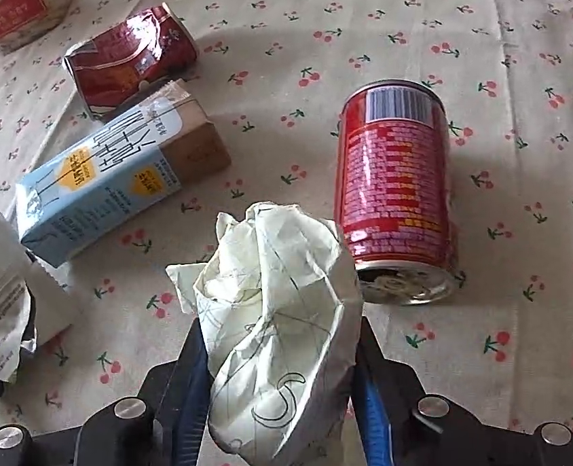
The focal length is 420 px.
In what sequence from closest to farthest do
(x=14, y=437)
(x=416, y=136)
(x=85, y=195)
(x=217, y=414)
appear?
(x=14, y=437) < (x=217, y=414) < (x=416, y=136) < (x=85, y=195)

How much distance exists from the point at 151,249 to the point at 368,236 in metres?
0.119

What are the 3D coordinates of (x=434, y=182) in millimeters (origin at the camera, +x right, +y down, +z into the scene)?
(56, -19, 150)

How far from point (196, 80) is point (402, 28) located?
145 millimetres

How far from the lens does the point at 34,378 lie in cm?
18.6

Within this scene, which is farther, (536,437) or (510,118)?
(510,118)

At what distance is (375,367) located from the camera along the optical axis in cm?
9.1

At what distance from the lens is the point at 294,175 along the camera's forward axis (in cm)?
21.6

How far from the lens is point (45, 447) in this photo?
0.218 ft

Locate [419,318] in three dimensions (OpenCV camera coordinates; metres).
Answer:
(0.058, 0.037, 0.172)

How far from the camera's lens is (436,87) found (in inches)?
8.91

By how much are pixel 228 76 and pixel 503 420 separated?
24.8 cm

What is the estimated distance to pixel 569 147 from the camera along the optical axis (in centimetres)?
19.6

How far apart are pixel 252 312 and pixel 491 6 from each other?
0.292 metres

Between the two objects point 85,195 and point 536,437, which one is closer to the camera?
point 536,437

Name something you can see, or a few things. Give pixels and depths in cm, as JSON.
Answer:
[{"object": "crumpled cream paper wad", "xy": [280, 344], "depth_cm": 9.0}, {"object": "blue milk carton", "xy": [117, 174], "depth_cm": 18.9}]

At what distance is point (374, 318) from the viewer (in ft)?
0.578

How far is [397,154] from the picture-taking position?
15.3 cm
